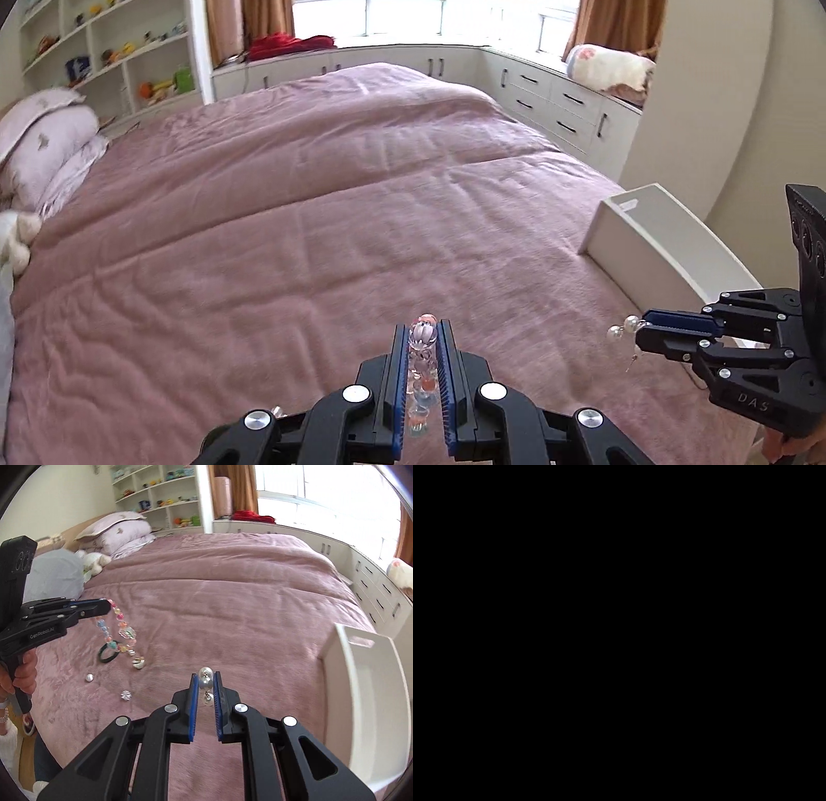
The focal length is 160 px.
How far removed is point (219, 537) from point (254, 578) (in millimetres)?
813

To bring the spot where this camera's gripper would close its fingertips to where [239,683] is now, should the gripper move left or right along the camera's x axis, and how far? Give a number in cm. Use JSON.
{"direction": "right", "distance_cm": 5.7}

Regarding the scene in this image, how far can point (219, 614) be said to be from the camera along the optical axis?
1.358ft

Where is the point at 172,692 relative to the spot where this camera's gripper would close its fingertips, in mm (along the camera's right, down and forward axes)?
(-64, 64, 144)

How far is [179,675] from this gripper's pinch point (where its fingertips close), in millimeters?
180

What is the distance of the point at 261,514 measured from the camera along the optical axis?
5.566ft

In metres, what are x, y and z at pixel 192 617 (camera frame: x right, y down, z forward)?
(-0.037, -0.052, 0.418)

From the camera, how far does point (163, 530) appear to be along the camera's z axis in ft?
4.85

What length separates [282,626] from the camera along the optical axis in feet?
1.16

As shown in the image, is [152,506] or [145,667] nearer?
[145,667]

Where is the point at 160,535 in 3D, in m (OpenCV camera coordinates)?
(-0.510, -1.146, 1.459)

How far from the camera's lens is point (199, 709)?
0.807 feet

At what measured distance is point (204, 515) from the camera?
1.26 m

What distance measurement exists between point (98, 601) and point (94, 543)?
1.36 meters

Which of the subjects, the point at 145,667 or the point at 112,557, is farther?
the point at 112,557

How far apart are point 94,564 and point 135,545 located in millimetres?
466

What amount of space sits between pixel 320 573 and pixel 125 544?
1419 millimetres

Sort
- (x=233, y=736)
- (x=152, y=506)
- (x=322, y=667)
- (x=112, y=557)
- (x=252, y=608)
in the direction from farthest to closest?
(x=152, y=506), (x=112, y=557), (x=252, y=608), (x=322, y=667), (x=233, y=736)

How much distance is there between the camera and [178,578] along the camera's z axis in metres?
0.60

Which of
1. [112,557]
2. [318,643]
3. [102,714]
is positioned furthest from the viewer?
[112,557]

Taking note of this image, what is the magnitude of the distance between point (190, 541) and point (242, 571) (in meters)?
0.80

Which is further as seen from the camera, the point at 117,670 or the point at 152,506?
the point at 152,506

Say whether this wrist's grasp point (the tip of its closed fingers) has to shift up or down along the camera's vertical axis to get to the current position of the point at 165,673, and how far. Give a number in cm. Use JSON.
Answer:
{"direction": "down", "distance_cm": 3.6}

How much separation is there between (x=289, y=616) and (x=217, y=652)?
218 millimetres

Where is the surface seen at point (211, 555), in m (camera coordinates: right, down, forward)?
(0.021, -0.385, 0.677)

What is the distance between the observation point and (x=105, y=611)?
0.16 meters

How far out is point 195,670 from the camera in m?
0.30
